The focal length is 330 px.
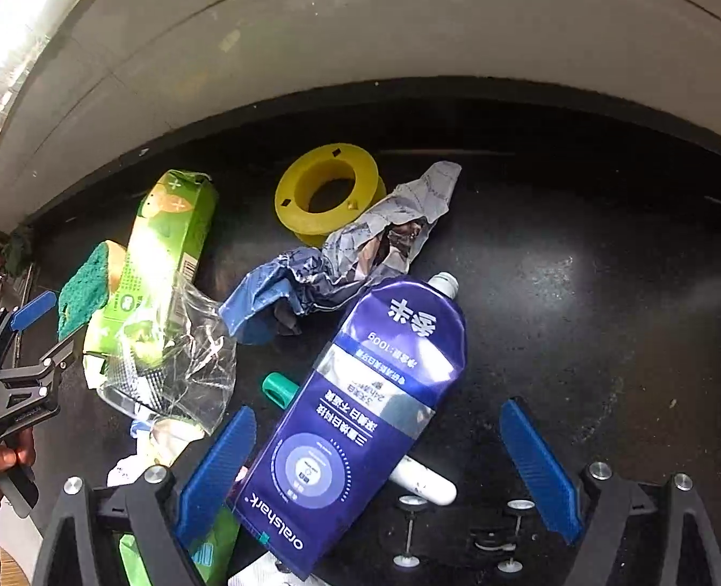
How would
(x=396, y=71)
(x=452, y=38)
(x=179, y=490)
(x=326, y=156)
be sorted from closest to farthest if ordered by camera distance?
(x=179, y=490), (x=452, y=38), (x=396, y=71), (x=326, y=156)

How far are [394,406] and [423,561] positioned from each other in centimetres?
8.3

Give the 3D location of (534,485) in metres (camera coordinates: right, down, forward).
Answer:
(0.050, 0.055, 0.074)

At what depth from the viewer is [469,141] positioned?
15.5cm

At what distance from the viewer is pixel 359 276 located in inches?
5.22

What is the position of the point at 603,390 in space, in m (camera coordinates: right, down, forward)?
(0.108, 0.042, 0.113)

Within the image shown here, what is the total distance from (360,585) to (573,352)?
15.3cm

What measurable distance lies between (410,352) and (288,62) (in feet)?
0.502

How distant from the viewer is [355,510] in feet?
0.352

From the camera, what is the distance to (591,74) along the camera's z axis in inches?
3.95

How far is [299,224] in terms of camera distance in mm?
156

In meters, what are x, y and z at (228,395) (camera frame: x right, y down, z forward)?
(-0.071, 0.053, 0.159)

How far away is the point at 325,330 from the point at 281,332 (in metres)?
0.023

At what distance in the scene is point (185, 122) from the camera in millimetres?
183

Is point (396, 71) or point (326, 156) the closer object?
point (396, 71)

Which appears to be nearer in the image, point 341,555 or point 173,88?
point 341,555

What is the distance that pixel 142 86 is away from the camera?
0.143m

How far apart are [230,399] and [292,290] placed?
7.8 centimetres

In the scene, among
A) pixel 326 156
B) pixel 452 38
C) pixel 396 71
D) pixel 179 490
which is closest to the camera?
pixel 179 490

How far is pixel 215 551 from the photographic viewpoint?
0.386ft

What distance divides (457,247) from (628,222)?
0.320ft

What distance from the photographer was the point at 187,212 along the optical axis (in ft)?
0.579
